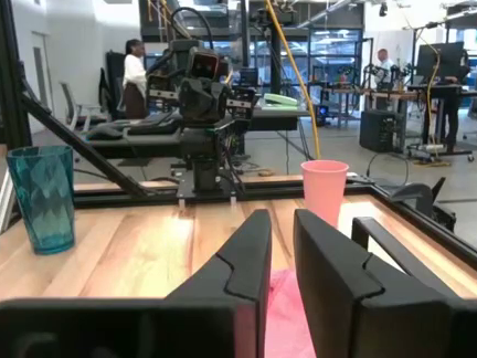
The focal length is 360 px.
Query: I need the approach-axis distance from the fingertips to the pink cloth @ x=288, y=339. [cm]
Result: 17.9 centimetres
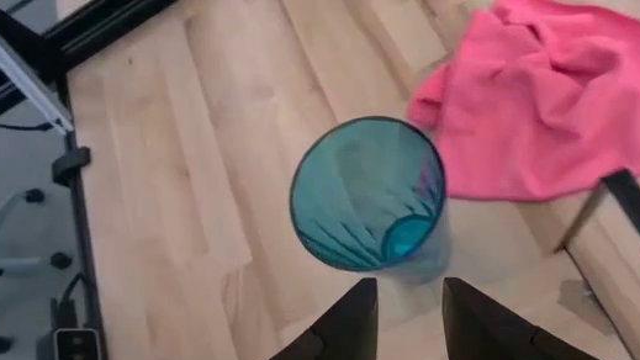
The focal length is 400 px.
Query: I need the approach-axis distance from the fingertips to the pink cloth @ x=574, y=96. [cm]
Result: 25.9 centimetres
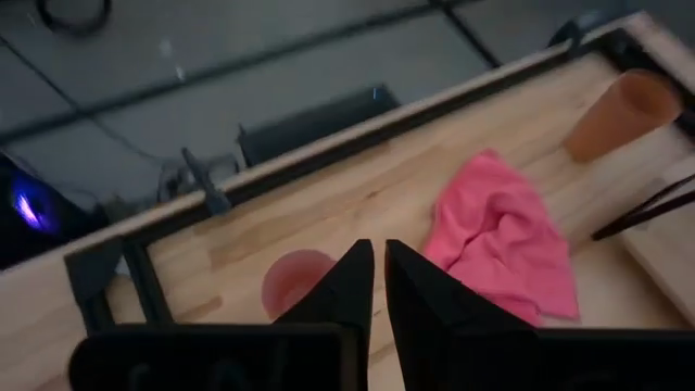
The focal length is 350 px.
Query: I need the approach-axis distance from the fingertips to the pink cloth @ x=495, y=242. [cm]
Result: 30.3 centimetres
